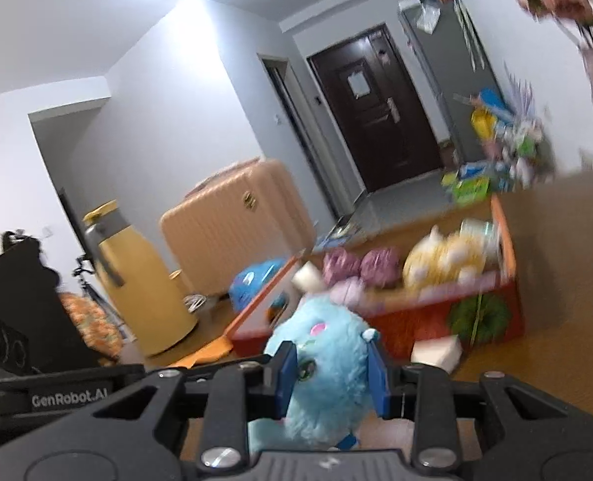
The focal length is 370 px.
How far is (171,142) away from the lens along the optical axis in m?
3.220

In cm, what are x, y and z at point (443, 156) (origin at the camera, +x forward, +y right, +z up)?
(440.6, 187.1, 111.4)

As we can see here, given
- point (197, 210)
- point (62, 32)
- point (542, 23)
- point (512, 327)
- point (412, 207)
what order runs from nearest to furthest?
point (512, 327), point (197, 210), point (542, 23), point (62, 32), point (412, 207)

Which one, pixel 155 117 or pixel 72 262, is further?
pixel 155 117

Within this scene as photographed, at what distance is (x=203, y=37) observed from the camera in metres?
2.754

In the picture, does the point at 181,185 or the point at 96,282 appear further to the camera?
the point at 181,185

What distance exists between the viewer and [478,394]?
8.0 centimetres

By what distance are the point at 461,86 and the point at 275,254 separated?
2.671 m

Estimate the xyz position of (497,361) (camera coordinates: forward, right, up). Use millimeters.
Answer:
(272, 173, -104)

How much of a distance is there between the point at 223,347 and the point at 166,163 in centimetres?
311.5

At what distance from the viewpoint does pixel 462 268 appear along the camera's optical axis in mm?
377

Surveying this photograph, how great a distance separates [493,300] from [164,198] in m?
3.566

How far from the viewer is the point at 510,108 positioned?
2331mm

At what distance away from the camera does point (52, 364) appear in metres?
0.502

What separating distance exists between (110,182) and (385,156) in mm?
3449

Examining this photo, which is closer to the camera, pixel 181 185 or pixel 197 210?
pixel 197 210

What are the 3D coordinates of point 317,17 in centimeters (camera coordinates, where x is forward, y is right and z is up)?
(423.1, 21.2, 296.5)

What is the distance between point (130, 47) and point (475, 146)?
11.057 ft

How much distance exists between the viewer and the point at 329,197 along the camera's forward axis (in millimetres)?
4043

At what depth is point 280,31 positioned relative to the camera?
425.3 centimetres

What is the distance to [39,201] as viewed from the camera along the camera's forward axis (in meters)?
2.468

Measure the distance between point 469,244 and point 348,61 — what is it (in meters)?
4.746

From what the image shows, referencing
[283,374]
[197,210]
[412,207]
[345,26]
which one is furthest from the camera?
[345,26]
